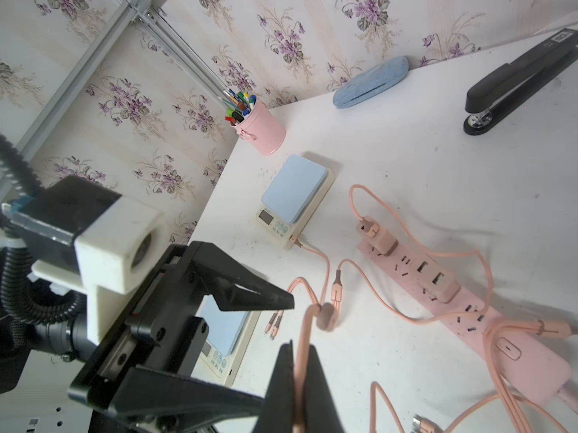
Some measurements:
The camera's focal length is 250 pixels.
Which side of the frame should the arm head for if it wants to touch the pink power strip: left or right?
A. left B. right
B
In normalised coordinates running from -1 at the left edge to +1 at the right edge, is the black stapler's horizontal coordinate positive or negative?
A. negative B. positive
B
If you stood in front of the camera, facing it, which way, right or left, would you turn your head to look straight at the pink power strip?
A. left B. right
A
Reading the picture as a north-up map, is the black stapler further south than the pink power strip?
A. yes B. no
B
Which half of the photo, right or left, would you crop off to get rid of the black stapler?
A. right B. left
A
If detections are sorted by top-left-origin y in ascending order, which comes first, the pink power strip or the black stapler?
A. the pink power strip B. the black stapler
B
